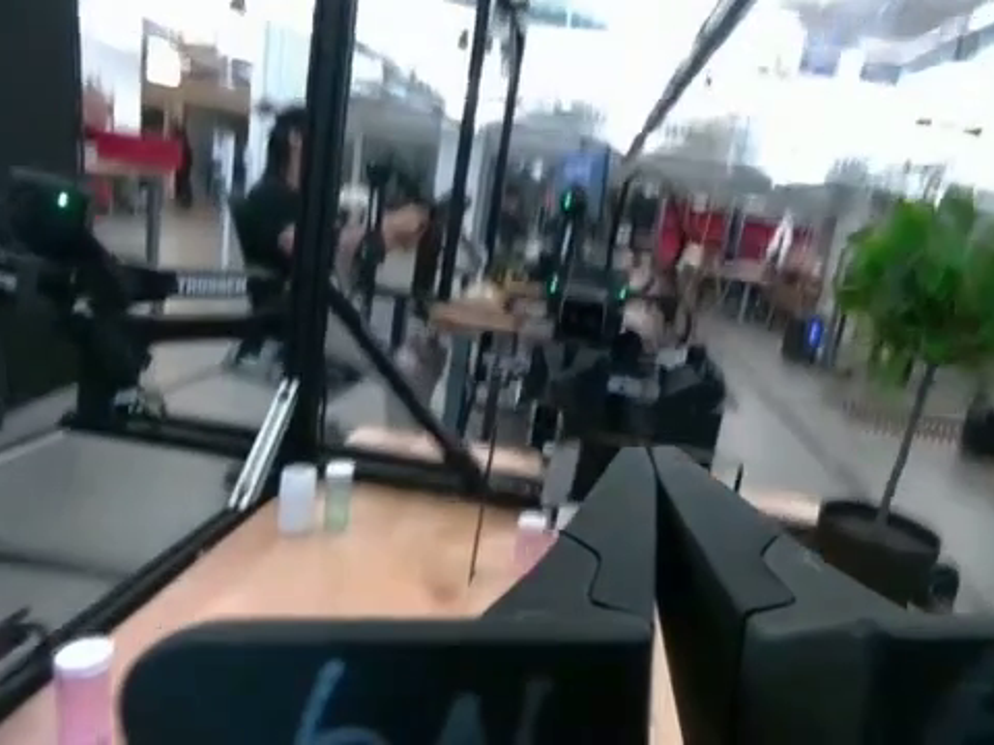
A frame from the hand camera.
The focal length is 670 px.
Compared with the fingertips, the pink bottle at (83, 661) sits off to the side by 30.6 centimeters left.
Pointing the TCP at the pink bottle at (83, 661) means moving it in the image down.
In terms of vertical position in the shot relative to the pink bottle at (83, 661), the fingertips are further up.
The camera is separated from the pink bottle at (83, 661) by 38.2 centimeters.
